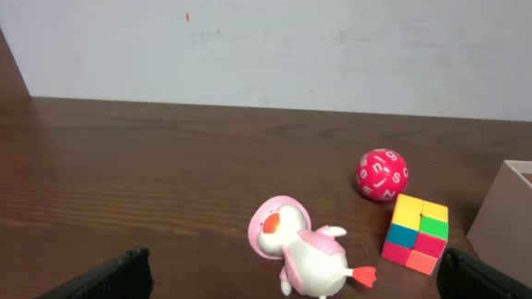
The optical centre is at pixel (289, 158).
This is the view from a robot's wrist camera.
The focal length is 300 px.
how far away is the red toy from the gripper's fingertips in x, y and z? use cm and camera axes x forward, y left, z up, measuring from the fingertips. (25.0, -10.6, 1.7)
